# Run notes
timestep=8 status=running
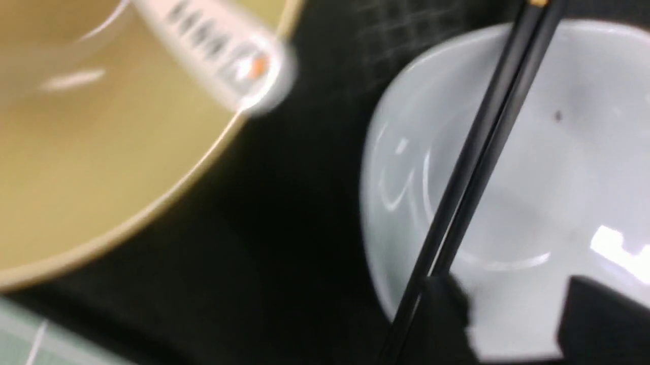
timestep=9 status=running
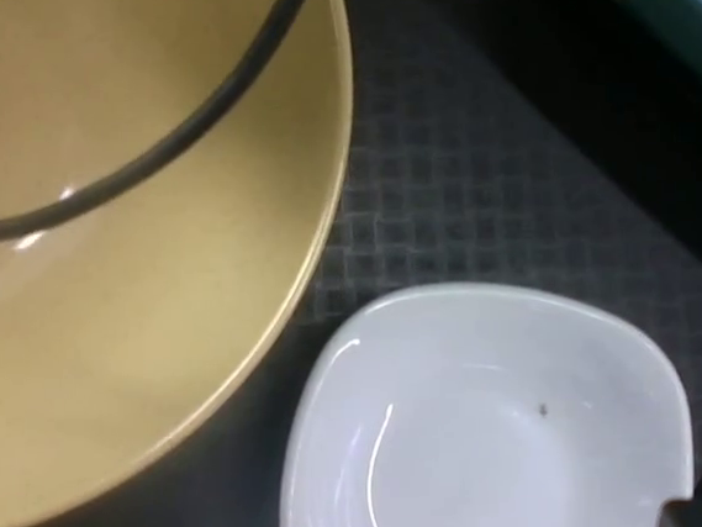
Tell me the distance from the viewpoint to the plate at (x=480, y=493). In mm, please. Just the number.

358

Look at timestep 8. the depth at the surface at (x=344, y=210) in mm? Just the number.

213

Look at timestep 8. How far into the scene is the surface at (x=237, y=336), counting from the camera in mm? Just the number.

225

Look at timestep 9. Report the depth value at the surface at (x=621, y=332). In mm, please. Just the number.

341

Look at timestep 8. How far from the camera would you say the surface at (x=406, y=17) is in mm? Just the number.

200

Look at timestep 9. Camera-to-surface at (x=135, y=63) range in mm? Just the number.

339

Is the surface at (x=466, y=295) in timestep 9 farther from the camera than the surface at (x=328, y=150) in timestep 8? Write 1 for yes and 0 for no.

1

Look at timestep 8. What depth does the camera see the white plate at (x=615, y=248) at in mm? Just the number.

191

